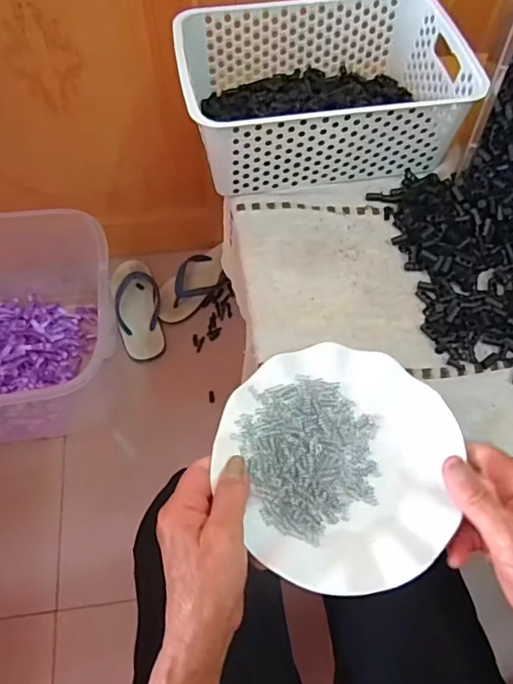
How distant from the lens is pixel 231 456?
40.7 centimetres

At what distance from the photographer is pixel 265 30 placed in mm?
615

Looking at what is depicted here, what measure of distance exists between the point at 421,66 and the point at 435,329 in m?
0.355

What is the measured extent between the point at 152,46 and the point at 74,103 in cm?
16.1

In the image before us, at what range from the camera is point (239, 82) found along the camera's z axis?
2.158 ft

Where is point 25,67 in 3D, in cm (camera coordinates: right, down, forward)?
(-33.4, -39.8, 74.7)

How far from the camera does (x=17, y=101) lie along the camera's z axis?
802 mm

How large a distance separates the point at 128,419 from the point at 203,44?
2.240 ft

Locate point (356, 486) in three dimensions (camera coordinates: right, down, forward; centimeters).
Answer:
(7.7, 11.1, 40.8)

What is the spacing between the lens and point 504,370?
0.501m

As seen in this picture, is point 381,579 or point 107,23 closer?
point 381,579

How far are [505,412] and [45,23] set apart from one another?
743mm

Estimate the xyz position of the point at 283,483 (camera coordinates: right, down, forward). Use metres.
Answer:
(0.021, 0.107, 0.403)

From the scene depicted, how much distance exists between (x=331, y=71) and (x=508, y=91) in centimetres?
23.0

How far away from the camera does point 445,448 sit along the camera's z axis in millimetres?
405

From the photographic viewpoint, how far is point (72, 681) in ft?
2.720

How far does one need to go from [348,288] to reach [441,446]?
19.6 cm

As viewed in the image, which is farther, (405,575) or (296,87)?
(296,87)

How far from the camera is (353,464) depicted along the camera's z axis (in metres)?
0.416

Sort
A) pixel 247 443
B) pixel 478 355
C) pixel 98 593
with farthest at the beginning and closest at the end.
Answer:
pixel 98 593 → pixel 478 355 → pixel 247 443

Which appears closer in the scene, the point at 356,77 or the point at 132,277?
the point at 356,77

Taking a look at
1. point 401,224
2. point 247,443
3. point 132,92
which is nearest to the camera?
point 247,443

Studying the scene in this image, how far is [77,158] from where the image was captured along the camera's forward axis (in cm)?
94.3
